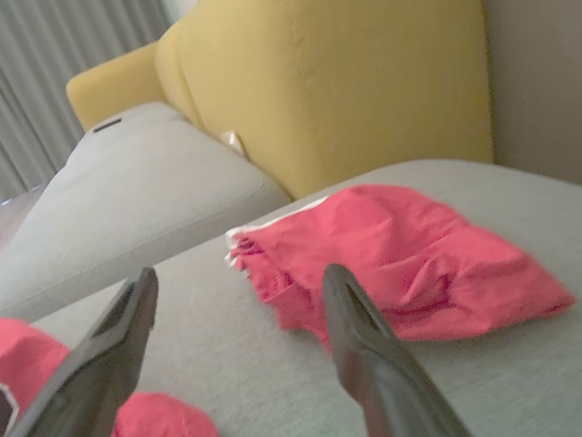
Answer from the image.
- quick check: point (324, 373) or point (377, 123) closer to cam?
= point (324, 373)
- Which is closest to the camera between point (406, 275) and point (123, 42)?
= point (406, 275)
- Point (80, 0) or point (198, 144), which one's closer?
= point (198, 144)
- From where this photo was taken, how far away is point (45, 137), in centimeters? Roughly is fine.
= 326
